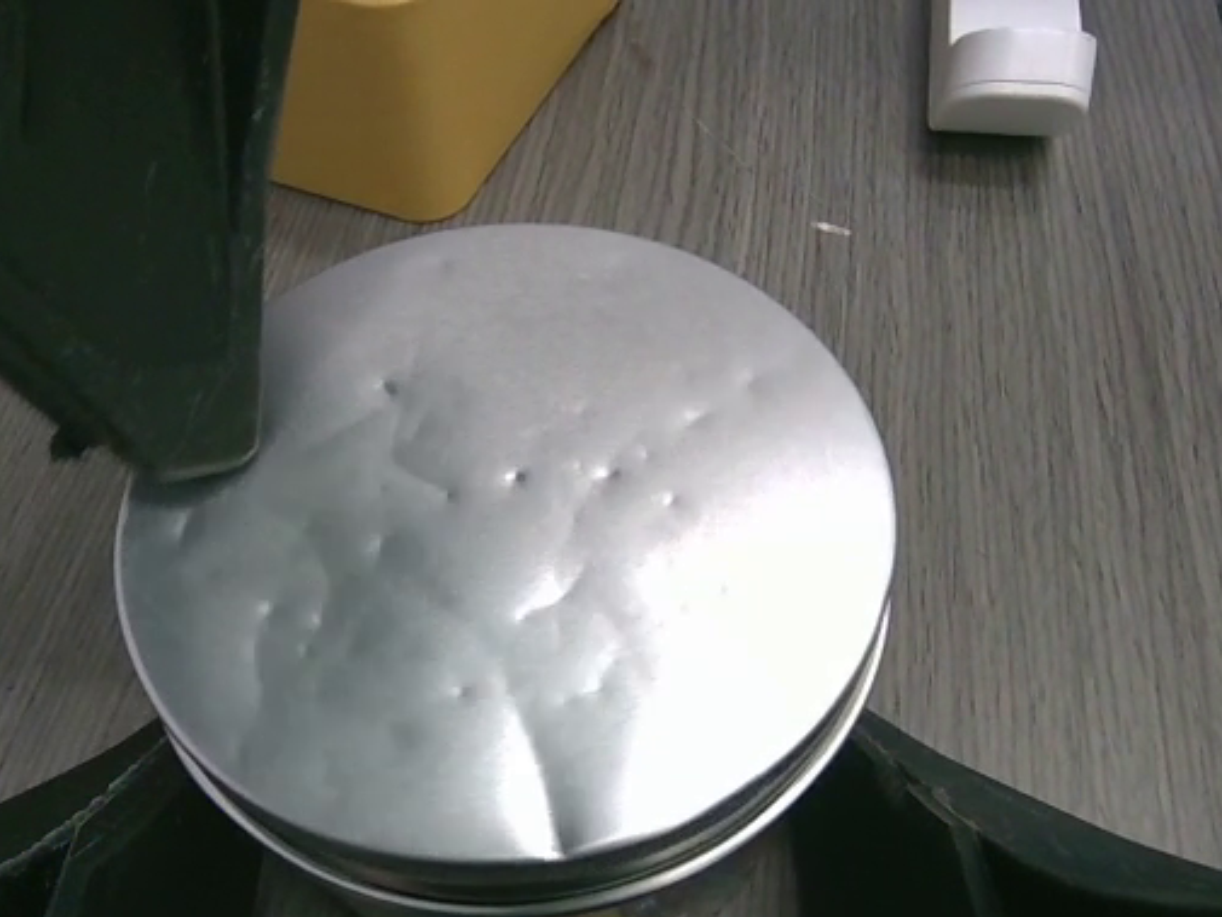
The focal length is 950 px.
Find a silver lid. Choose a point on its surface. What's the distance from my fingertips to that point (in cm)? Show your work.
Where the fingertips would meet: at (535, 702), depth ≈ 14.9 cm
Silver lid: at (504, 531), depth ≈ 9.5 cm
Forward = object depth − fingertip depth = 9.5 − 14.9 = -5.4 cm
Right of the fingertips ≈ -0.2 cm
Down from the fingertips ≈ -2.4 cm
Total distance = √(forward² + right² + down²) = √((-5.4)² + (-0.2)² + (-2.4)²) = 5.9 cm
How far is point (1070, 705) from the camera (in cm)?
15.5
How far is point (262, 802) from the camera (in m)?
0.082
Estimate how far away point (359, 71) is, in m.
0.189
